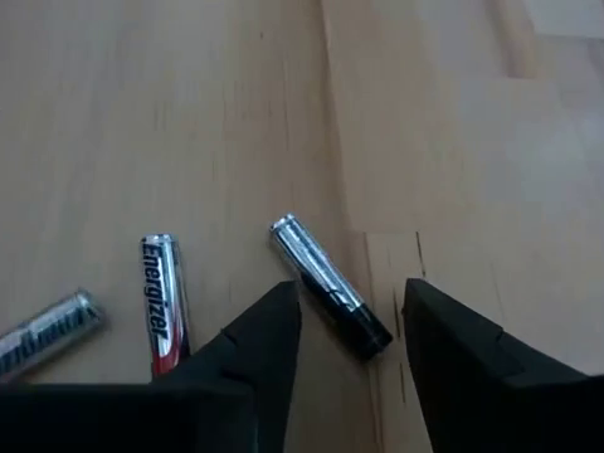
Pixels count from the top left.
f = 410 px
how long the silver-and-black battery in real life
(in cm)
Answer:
4.2
